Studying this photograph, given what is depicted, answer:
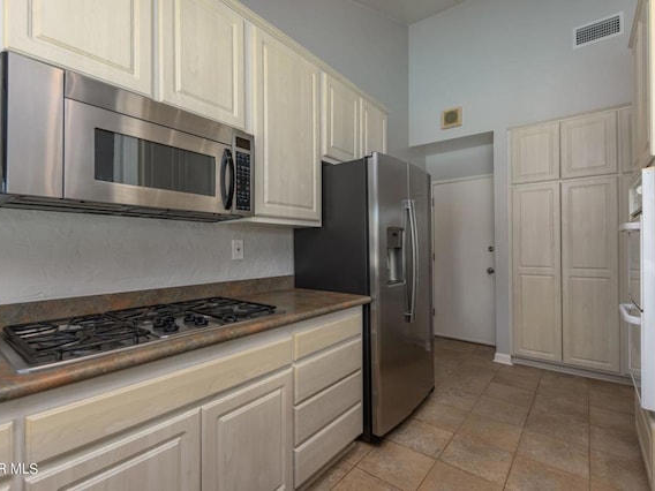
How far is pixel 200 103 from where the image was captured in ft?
4.80

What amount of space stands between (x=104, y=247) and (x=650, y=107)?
2.48 meters

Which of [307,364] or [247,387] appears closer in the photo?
[247,387]

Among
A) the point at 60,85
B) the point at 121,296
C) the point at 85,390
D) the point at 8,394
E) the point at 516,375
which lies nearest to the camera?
the point at 8,394

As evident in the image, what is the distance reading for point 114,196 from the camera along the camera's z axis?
118cm

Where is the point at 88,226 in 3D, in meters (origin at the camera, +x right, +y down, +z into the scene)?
(-1.03, -0.08, 1.44)

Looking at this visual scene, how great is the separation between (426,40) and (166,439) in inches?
178

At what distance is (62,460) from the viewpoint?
85cm

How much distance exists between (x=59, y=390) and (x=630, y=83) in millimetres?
4212

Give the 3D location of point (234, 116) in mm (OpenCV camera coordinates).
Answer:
(-448, -619, 1610)

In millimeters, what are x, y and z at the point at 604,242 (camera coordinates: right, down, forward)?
(2379, -24, 2898)

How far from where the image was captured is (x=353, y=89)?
7.93 ft

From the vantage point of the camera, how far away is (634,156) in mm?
2023

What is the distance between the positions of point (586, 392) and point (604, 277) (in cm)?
98

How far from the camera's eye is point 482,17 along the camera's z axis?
141 inches

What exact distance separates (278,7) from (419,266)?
84.8 inches

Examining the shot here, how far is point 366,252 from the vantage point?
1.96 metres

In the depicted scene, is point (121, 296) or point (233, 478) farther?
point (121, 296)

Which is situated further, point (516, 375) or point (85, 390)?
point (516, 375)

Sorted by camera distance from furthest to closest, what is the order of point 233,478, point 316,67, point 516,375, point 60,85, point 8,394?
point 516,375
point 316,67
point 233,478
point 60,85
point 8,394

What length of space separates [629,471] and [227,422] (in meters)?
2.07

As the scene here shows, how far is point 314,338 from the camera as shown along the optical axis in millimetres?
1631

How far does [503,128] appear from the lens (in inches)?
135
